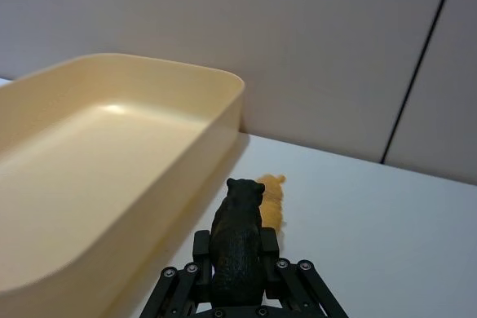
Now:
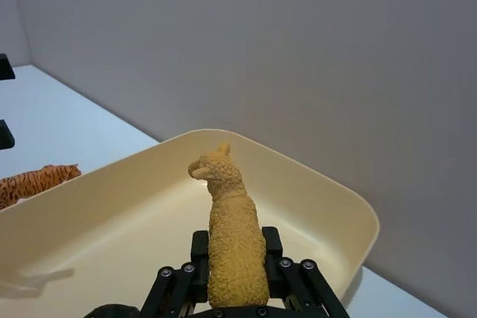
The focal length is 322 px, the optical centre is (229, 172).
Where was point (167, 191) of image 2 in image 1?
[73, 118]
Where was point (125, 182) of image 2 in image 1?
[27, 107]
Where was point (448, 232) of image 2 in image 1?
[296, 79]
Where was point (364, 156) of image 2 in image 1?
[224, 38]
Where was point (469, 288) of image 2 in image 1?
[321, 120]
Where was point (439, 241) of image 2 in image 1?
[293, 90]
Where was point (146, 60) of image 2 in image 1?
[20, 9]
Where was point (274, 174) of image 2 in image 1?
[162, 79]
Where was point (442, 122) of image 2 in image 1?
out of view
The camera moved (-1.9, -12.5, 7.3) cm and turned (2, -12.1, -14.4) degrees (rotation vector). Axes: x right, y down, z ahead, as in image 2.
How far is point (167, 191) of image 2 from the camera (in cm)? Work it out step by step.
Match in image 1: (73, 118)
Lens distortion: small
Without the rotation = (73, 118) rotated by (-2, 12.1, 14.4) degrees = (165, 107)
Disparity in y = 107 - 191 = -84 px
Pixels from centre = 107 - 172 = -65 px
Depth = (focal length * move down - pixels from centre * move ahead) / disparity = (322 * (-12.5) - (-65) * 7.3) / (-84) = (-4025 - (-474.5)) / (-84) = -3550.5 / (-84) = 42.3 cm
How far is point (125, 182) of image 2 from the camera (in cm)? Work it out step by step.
Match in image 1: (27, 107)
Lens distortion: small
Without the rotation = (27, 107) rotated by (-2, 12.1, 14.4) degrees = (130, 89)
Disparity in y = 89 - 182 = -93 px
Pixels from centre = 89 - 172 = -83 px
Depth = (focal length * move down - pixels from centre * move ahead) / disparity = (322 * (-12.5) - (-83) * 7.3) / (-93) = (-4025 - (-605.9)) / (-93) = -3419.1 / (-93) = 36.8 cm
